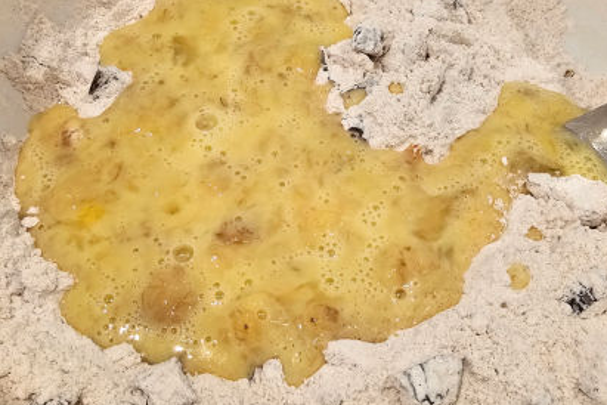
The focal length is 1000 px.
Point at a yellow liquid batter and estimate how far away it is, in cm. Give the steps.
Position in the image: (260, 191)
Edges: (16, 186), (606, 178)
Apparent span = √((606 − 16)² + (186 − 178)²) = 590 px
Physical span ≈ 17.5 cm
Distance from the camera = focal length × physical span / apparent span = 1000 × 17.5 / 590 = 29.7 cm
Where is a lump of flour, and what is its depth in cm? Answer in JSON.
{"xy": [591, 201], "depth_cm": 28.9}
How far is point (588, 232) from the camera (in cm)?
28.9
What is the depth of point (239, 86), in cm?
31.6
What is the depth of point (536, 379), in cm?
26.6
